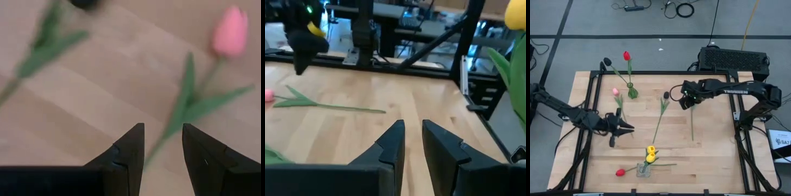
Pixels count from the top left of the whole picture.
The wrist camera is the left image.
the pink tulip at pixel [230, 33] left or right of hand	right
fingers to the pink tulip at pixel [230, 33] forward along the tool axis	8.5 centimetres
